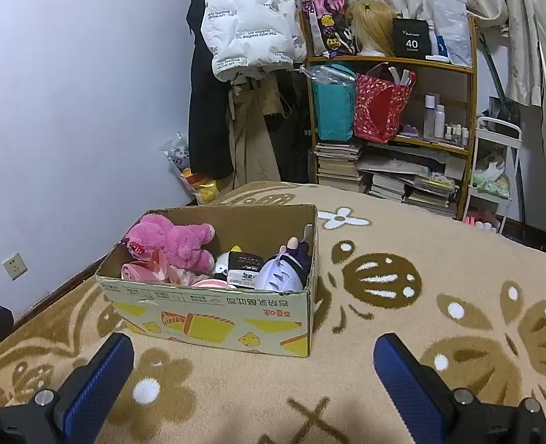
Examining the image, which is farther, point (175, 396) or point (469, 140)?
point (469, 140)

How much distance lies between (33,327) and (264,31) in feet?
3.380

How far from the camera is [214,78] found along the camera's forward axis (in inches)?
41.58

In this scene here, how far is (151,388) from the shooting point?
0.262m

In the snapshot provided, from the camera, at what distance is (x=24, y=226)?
0.807 meters

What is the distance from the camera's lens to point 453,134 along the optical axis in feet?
3.191

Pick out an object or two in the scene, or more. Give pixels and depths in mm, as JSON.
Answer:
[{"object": "bookshelf", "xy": [434, 146], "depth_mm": 963}]

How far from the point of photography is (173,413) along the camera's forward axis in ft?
0.772

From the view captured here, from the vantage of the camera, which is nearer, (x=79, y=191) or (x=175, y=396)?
(x=175, y=396)

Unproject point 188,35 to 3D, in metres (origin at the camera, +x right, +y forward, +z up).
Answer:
(-0.401, 1.190, 0.960)

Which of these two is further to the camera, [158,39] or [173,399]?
[158,39]

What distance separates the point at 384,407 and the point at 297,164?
3.925 feet

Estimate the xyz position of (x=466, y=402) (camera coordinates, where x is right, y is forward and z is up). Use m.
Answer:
(0.057, 0.056, -0.049)

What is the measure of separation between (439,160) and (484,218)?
1.111 feet

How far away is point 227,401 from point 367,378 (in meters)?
0.150

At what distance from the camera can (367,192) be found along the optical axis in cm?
125.2

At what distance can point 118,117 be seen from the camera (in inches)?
41.25

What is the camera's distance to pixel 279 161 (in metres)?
1.285
